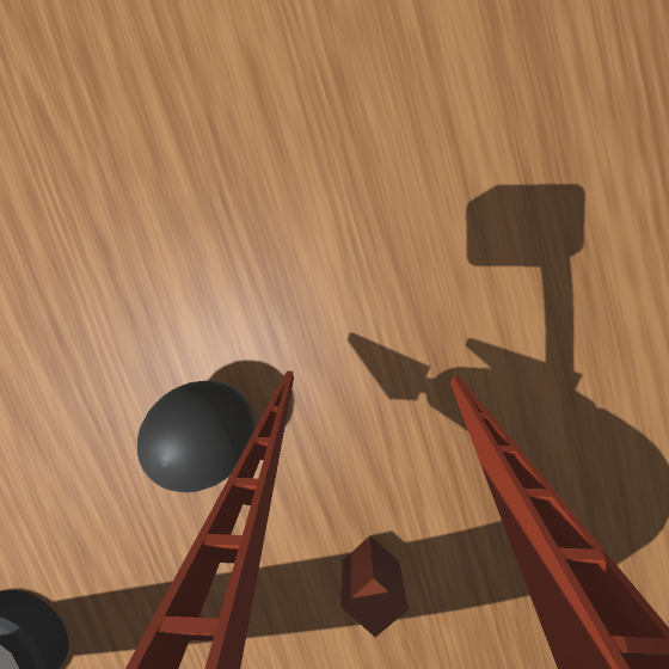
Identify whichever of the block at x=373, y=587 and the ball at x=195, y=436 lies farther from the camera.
The block is more distant.

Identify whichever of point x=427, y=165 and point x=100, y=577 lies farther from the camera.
Point x=100, y=577 is more distant.

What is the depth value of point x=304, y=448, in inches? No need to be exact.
About 7 inches from the camera.

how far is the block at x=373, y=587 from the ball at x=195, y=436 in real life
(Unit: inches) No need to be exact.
My estimate is 6 inches.

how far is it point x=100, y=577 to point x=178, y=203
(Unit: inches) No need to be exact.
About 12 inches.

